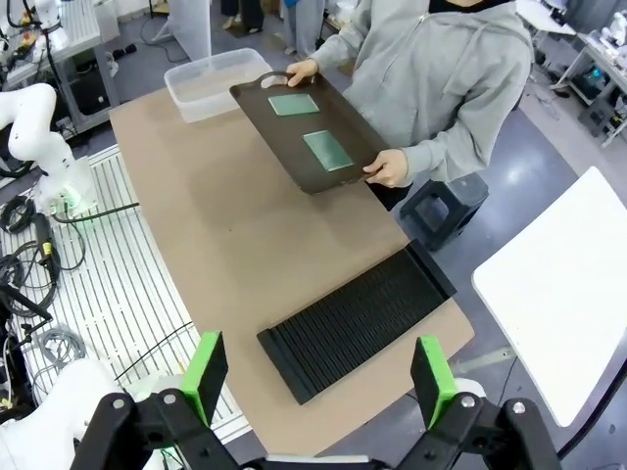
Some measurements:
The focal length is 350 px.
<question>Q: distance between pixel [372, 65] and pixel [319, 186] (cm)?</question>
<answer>Just about 37.4 cm.</answer>
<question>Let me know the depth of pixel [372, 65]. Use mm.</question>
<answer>About 798 mm from the camera.</answer>
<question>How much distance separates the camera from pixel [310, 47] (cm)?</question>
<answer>It's 239.3 cm away.</answer>
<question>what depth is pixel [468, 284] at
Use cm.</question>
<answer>189.7 cm or so.</answer>
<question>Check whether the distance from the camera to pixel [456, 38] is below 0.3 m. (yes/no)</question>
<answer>no</answer>
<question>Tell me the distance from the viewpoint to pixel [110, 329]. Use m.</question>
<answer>Depth: 0.831 m.</answer>
